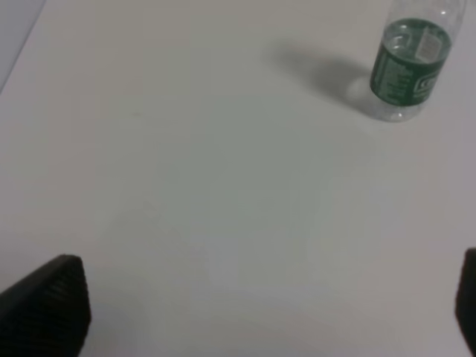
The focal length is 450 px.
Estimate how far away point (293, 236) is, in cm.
37.5
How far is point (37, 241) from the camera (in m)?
0.374
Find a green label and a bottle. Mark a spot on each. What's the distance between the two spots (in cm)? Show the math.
Green label: at (415, 46), depth ~ 38.1 cm
Bottle: at (422, 27), depth ~ 37.5 cm
Difference across the image ~ 1.4 cm
Depth difference = 38.1 - 37.5 = 0.6 cm
Total distance = sqrt(difference across the image**2 + depth difference**2) = sqrt(1.4**2 + 0.6**2) = 1.5 cm
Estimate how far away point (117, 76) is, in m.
0.500
